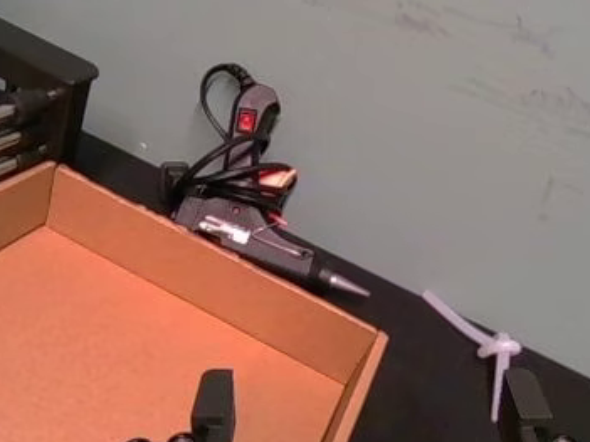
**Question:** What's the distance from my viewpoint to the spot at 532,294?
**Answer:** 409 mm

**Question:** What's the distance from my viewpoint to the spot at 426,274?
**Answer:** 430 mm

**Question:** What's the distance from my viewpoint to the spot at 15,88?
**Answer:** 359 mm

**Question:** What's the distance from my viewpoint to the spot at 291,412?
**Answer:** 322 mm

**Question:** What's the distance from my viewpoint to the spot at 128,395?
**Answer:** 302 mm

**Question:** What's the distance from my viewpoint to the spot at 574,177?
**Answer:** 369 mm

